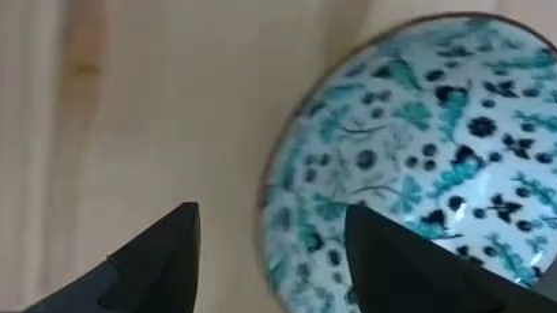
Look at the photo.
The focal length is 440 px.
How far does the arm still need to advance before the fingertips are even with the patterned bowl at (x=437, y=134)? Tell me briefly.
Around 7.9 cm to go.
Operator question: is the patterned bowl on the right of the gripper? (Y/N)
Y
